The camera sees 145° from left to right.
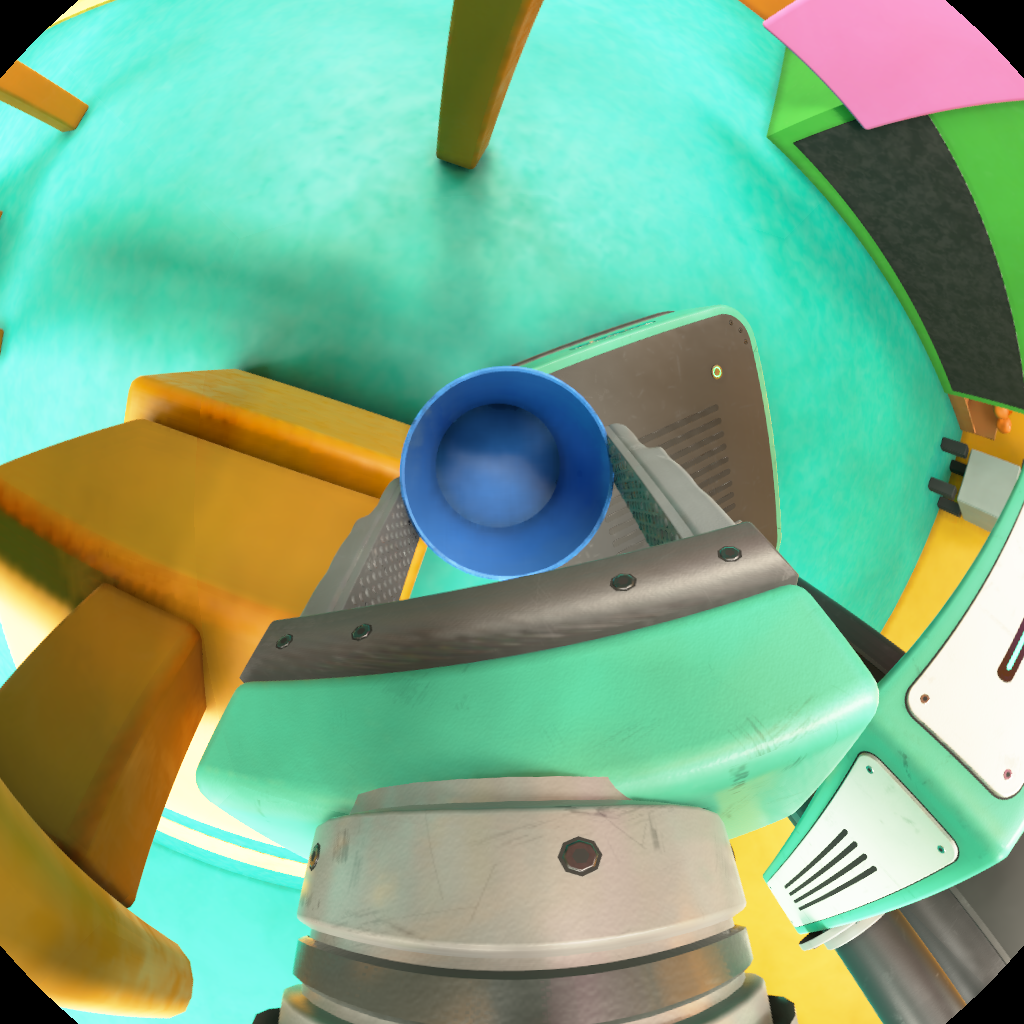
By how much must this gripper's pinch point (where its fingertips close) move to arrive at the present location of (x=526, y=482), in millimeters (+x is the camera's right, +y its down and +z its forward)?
(10, 0, 63)

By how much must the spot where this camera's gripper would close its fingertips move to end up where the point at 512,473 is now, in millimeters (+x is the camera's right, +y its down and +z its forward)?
(1, -6, 61)

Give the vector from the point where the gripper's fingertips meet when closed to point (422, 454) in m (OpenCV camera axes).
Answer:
(-0.043, -0.011, 0.010)

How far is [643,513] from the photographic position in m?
0.129

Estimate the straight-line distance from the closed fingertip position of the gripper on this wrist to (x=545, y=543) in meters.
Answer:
0.040

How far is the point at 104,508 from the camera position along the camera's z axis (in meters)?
0.170

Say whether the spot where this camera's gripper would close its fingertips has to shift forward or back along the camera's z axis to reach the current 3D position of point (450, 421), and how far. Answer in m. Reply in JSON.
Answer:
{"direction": "forward", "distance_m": 0.042}

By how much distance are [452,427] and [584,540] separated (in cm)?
11.3

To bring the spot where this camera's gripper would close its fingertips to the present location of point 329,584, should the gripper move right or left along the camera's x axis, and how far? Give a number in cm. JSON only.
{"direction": "left", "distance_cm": 5.4}

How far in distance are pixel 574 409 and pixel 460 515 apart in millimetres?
104

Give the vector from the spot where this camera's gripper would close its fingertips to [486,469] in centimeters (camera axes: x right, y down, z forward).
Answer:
(-1.4, -0.8, 5.9)

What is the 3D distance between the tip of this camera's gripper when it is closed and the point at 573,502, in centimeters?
4.3

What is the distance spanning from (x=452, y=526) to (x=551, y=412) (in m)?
0.080

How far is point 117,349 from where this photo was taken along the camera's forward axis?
0.508 metres

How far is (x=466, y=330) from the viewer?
0.676m

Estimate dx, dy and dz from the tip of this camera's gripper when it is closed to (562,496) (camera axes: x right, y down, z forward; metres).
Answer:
(0.030, 0.009, 0.045)

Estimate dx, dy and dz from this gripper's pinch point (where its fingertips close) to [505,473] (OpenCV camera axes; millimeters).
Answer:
(-3, -6, 60)

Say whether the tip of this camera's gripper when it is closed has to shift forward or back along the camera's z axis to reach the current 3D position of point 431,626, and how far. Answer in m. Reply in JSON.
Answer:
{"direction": "back", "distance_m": 0.114}

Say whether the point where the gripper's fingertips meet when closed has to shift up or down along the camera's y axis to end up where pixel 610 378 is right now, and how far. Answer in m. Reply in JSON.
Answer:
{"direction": "up", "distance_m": 0.158}

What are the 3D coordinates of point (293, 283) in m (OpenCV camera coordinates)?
(-0.395, -0.413, 0.576)
